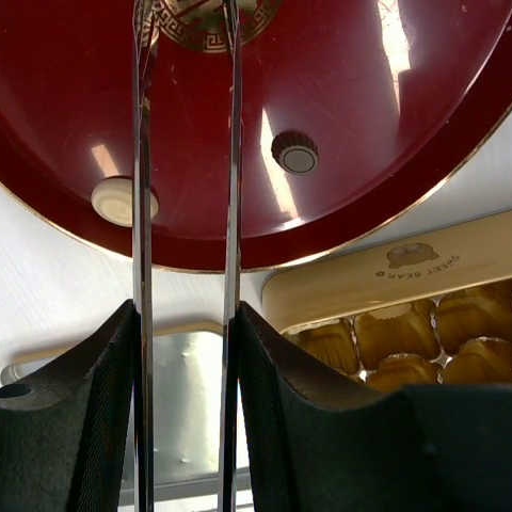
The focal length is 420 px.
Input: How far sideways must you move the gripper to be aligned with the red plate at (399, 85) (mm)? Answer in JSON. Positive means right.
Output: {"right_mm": 107}
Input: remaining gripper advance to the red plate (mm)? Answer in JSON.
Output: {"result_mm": 118}
